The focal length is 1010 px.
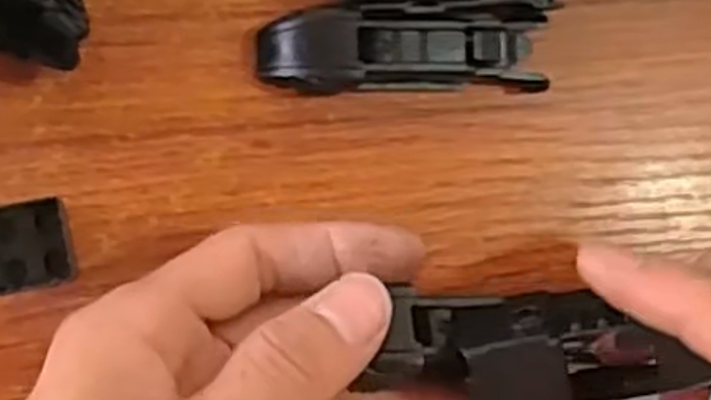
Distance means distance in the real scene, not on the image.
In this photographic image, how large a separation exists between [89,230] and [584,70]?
13.3cm

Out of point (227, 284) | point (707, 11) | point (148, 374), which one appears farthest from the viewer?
point (707, 11)

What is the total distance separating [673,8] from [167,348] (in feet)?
0.530

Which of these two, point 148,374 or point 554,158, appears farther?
point 554,158

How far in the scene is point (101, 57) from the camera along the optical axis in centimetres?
24.4

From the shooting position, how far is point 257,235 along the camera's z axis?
221 mm

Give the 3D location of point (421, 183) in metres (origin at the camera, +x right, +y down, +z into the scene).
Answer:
(0.017, -0.004, 0.259)

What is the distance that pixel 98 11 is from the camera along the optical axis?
9.56 inches

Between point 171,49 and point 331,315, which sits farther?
point 171,49

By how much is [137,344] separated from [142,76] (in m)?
0.077

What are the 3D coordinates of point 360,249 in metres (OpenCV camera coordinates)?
(0.001, 0.011, 0.225)

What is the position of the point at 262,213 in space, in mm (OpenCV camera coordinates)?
(-23, 3, 251)

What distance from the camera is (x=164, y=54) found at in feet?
0.809

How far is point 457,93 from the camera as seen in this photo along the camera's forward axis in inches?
10.22

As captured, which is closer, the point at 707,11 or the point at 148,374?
the point at 148,374

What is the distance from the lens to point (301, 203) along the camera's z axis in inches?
9.96

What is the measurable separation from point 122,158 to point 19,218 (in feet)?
0.091

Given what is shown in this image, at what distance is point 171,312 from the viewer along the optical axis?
0.668 ft

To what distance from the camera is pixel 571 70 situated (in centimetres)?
26.4

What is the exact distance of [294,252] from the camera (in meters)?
0.222

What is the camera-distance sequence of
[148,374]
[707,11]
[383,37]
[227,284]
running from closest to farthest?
[148,374] → [227,284] → [383,37] → [707,11]

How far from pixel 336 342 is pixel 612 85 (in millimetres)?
114
